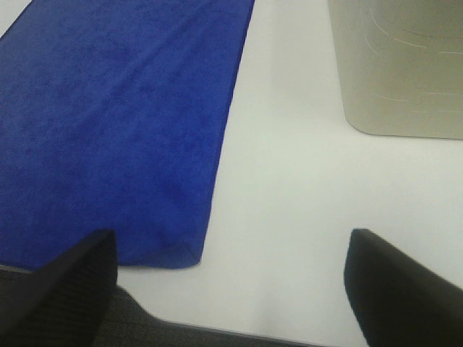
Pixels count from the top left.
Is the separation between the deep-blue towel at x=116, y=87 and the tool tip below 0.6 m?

yes

